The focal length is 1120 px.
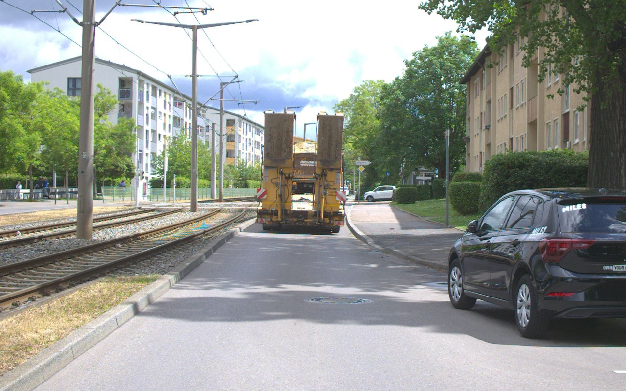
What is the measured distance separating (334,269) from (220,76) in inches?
1581

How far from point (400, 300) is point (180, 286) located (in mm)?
3074

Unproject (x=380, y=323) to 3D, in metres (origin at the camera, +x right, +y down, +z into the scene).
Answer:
(0.75, 1.41, 12.06)

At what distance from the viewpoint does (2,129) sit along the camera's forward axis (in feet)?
199

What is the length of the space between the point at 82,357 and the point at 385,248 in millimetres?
16930

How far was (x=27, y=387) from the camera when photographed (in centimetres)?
762

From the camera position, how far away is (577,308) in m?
10.1

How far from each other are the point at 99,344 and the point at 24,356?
105 cm

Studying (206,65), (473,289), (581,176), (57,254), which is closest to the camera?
(473,289)

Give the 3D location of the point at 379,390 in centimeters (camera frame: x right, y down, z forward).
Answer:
(50, 144, 814)

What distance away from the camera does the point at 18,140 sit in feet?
212

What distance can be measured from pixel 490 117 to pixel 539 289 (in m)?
69.6

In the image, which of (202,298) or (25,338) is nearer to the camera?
(25,338)

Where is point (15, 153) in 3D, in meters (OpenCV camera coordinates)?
(-16.40, -2.11, 62.09)

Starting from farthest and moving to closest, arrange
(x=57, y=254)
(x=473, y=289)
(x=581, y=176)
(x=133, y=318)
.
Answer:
(x=581, y=176), (x=57, y=254), (x=473, y=289), (x=133, y=318)

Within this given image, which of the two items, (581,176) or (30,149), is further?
(30,149)

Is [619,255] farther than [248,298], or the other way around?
[248,298]

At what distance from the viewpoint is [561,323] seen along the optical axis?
1062cm

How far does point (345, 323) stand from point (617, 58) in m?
13.3

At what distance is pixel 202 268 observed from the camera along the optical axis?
18.3 metres

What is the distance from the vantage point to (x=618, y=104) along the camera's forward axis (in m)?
23.9

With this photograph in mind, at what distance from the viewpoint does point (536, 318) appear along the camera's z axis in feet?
35.1

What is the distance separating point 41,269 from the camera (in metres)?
19.7
